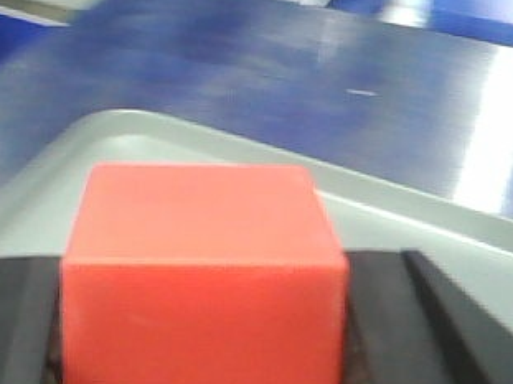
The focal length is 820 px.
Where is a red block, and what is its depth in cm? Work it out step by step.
Location: (207, 271)
Edge pixels: (63, 332), (342, 332)
Apparent size = 342 − 63 = 279 px
Physical size ≈ 3.5 cm
Depth = focal length × physical size ÷ apparent size = 820 × 3.5 ÷ 279 = 10.3 cm
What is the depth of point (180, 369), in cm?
10.1
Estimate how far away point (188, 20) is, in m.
0.672
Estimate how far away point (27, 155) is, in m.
0.525
